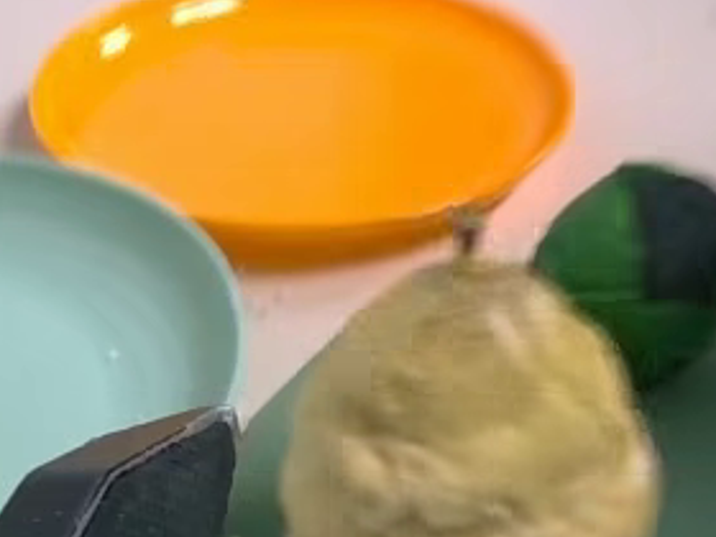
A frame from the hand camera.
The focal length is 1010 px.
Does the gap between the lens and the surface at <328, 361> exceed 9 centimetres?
yep
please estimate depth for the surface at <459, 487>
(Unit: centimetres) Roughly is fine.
17
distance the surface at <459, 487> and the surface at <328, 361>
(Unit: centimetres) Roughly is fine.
4
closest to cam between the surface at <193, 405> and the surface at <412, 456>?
surface at <412, 456>
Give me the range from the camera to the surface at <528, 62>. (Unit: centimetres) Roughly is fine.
41
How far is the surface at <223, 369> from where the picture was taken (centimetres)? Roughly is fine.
26
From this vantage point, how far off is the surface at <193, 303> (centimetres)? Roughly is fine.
29
